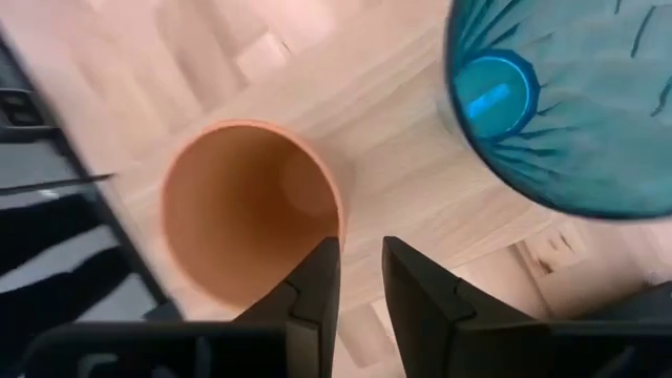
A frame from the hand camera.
For the gripper to line up with the teal tumbler at (559, 64), what vertical move in the tool frame is needed? Answer: Up 5.6 cm.
How far forward along the gripper's pointing direction does the teal tumbler at (559, 64) sit relative to the gripper's fingertips? Answer: 14.2 cm.
Estimate how much forward motion is left before the fingertips draw level with the orange-brown cup at (253, 209). Answer: 10.9 cm.
